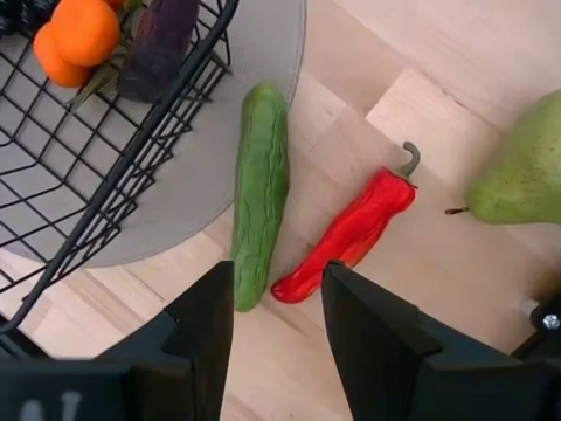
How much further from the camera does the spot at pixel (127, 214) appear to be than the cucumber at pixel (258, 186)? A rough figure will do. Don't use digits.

five centimetres

